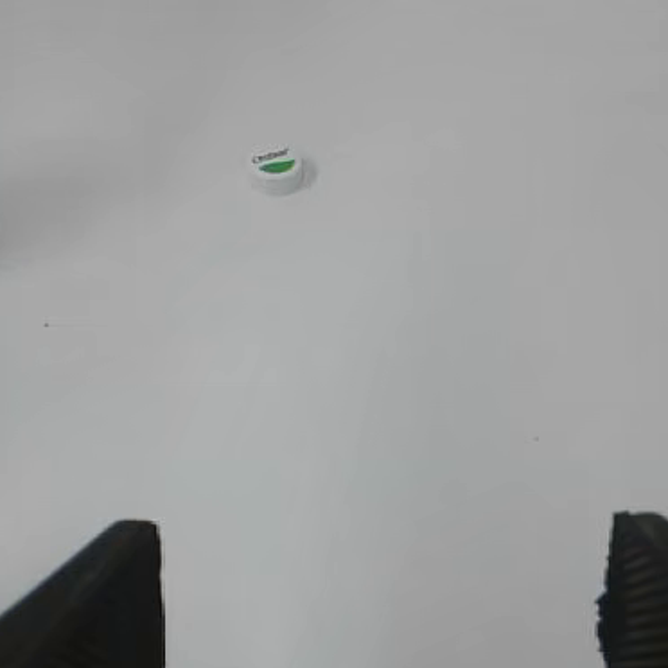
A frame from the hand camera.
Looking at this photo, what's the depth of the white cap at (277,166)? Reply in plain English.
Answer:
That's 49.7 centimeters.
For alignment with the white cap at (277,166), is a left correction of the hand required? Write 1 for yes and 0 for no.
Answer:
1
